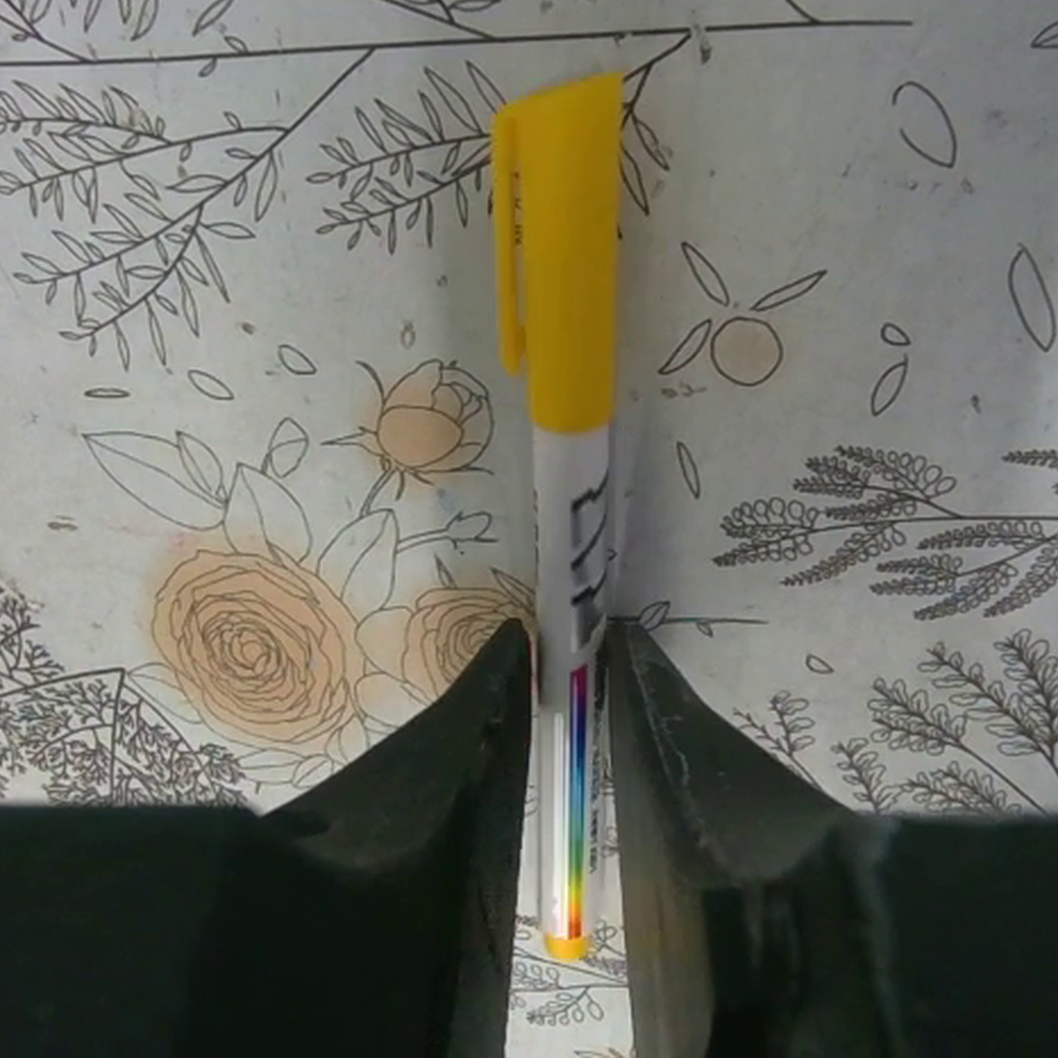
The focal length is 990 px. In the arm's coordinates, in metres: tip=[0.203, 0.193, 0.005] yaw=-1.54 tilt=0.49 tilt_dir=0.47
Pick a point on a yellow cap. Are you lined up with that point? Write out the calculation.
Yellow cap: at (559, 128)
Going straight down, the gripper lands at: (574, 644)
Offset right in the picture ≈ 0.000 m
Offset up in the picture ≈ 0.073 m
Picture right, in the arm's axes = (cos(yaw), sin(yaw)) = (cos(-1.54), sin(-1.54)) = (0.031, -1.000)
Picture up, in the arm's axes = (-sin(yaw), cos(yaw)) = (1.000, 0.031)
Move = offset right × picture right + offset up × picture up = 0.000 × (0.031, -1.000) + 0.073 × (1.000, 0.031) = (0.073, 0.002) m
New position = tip + move = (0.203, 0.193) + (0.073, 0.002) = (0.276, 0.195) m
Distance to move = √(0.073² + 0.002²) = 0.073 m
Lined up (within 0.02 m)? 0.073 ≥ 0.02, so no
